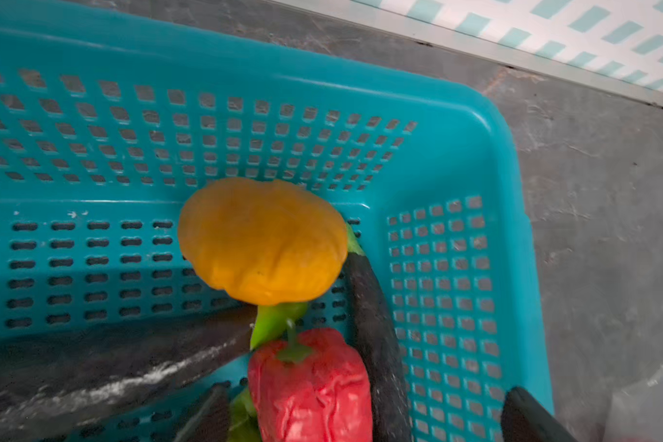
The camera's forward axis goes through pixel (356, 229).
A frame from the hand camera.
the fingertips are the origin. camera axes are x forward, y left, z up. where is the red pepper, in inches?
(2.4, 1.0, -1.3)
